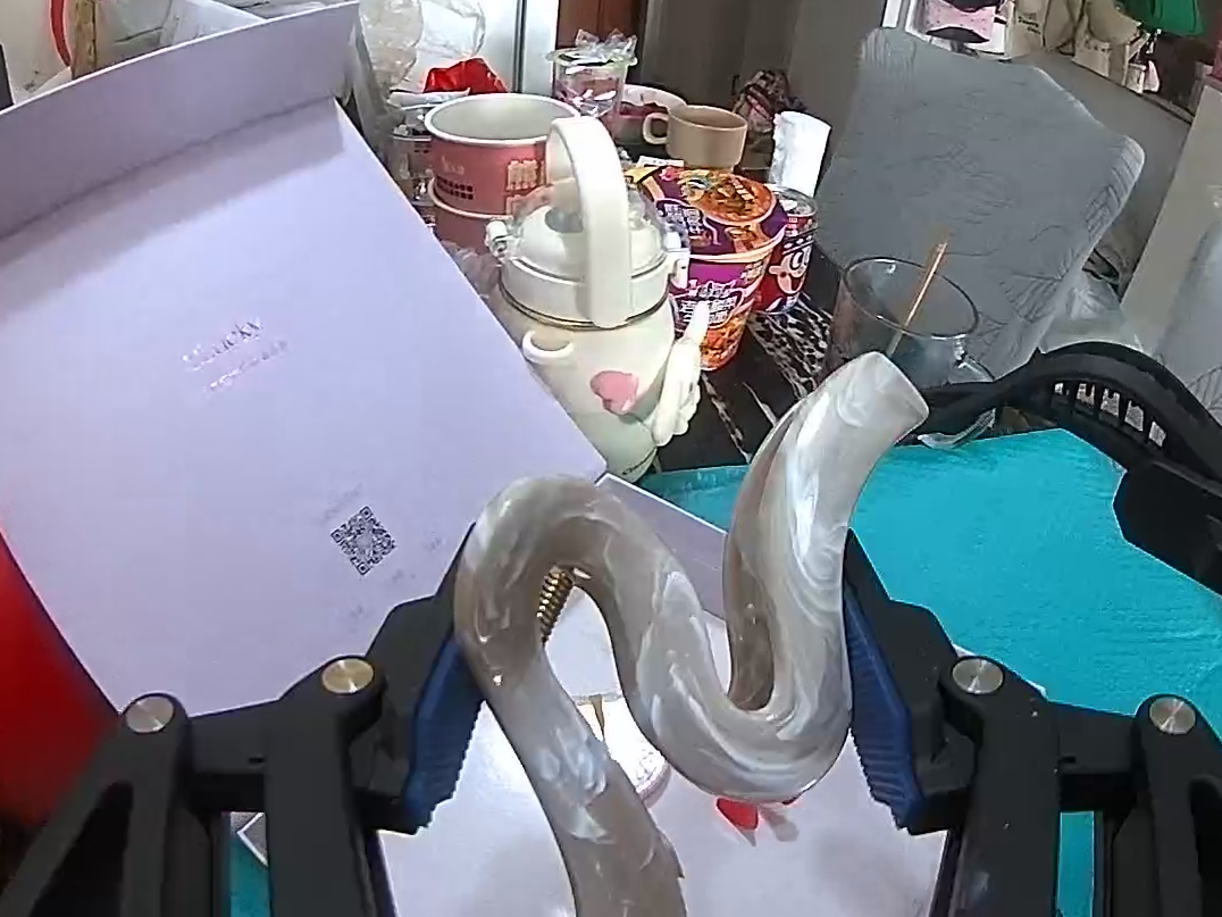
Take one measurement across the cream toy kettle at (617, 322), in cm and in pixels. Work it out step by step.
True size ≈ 13.1 cm
Endpoints: (533, 195), (685, 424)
Size in pixels = sqrt((685 - 533)^2 + (424 - 195)^2) = 275 px
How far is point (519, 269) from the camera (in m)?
0.30
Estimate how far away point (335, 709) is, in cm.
6.8
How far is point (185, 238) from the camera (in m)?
0.22
